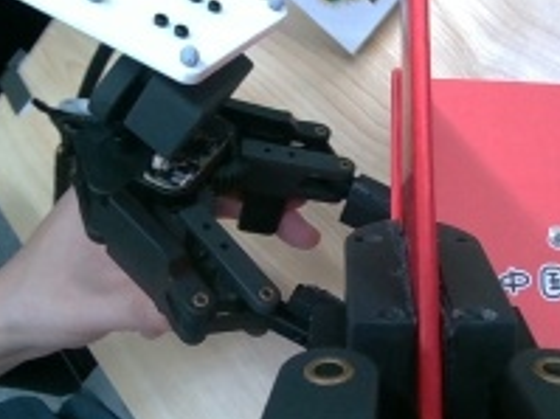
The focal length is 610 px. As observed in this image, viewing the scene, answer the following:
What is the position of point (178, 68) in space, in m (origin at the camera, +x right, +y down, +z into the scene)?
(-0.031, -0.044, 0.199)

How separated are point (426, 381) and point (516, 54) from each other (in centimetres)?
28.8

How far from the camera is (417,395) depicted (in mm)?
76

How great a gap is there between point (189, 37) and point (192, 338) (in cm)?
9.8

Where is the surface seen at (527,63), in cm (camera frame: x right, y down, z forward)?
(13.2, -7.8, 31.4)

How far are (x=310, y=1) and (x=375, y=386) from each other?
30.5 cm

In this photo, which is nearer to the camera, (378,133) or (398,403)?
(398,403)

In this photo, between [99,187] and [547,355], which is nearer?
[547,355]

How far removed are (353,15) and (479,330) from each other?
303 millimetres

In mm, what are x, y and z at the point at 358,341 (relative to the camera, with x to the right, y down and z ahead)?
(10, 17, 77)

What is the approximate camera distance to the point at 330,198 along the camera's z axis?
26.1cm

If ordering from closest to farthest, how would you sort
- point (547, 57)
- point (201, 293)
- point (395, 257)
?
1. point (395, 257)
2. point (201, 293)
3. point (547, 57)

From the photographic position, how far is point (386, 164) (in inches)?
13.61

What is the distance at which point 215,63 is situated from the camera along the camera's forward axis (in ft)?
0.668

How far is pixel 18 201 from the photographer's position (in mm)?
513

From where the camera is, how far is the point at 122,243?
0.219 meters

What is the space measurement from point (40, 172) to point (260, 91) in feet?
0.677

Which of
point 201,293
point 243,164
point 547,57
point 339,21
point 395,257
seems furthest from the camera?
point 339,21

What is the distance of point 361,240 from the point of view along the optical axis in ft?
0.347

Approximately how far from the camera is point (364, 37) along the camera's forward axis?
358 mm

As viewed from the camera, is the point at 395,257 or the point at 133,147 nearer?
the point at 395,257

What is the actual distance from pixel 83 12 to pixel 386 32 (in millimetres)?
211

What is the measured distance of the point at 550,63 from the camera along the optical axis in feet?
1.010
